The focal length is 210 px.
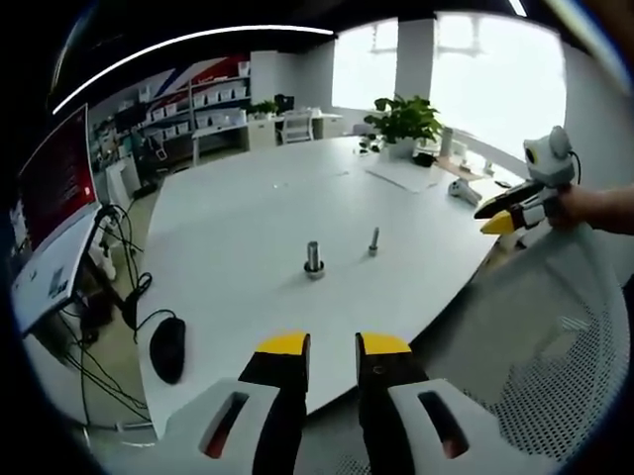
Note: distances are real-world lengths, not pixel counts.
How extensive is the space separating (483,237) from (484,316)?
281 mm

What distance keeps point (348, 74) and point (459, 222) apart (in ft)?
14.459

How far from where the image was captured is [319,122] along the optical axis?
317.0 centimetres

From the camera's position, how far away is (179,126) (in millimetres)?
3701

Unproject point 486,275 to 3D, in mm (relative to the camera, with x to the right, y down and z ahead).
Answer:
(361, 81, 377)

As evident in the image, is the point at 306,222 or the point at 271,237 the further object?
the point at 306,222

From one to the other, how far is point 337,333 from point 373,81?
4.153 metres

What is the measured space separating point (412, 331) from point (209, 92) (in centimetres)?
613.7

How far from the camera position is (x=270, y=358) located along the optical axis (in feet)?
0.248

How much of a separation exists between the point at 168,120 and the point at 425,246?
19.846 ft

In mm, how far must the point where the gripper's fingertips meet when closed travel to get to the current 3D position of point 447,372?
241

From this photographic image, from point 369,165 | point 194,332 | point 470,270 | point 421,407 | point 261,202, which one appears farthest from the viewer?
point 369,165

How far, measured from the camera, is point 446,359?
0.238 m

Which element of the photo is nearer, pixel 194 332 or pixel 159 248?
pixel 194 332

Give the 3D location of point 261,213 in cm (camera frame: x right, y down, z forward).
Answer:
(-18.4, -7.2, 54.1)

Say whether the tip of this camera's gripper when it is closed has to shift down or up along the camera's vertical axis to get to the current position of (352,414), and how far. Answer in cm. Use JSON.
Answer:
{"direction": "down", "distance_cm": 16.7}

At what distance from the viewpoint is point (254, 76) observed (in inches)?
156.45

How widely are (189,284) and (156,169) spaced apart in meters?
5.109

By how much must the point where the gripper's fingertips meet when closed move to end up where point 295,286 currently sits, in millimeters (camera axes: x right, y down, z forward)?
(-55, 29, 228)

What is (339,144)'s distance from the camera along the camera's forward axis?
1195mm

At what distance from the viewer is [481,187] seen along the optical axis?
2.634ft

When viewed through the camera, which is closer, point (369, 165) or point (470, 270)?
point (470, 270)

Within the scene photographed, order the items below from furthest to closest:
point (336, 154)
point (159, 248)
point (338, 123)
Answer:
1. point (338, 123)
2. point (336, 154)
3. point (159, 248)

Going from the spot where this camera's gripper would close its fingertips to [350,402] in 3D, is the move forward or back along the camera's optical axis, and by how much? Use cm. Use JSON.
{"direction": "forward", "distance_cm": 8.4}

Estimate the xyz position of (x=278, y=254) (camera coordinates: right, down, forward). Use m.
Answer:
(-0.102, 0.030, 0.415)

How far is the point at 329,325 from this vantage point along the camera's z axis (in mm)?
296

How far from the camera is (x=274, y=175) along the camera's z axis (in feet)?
2.508
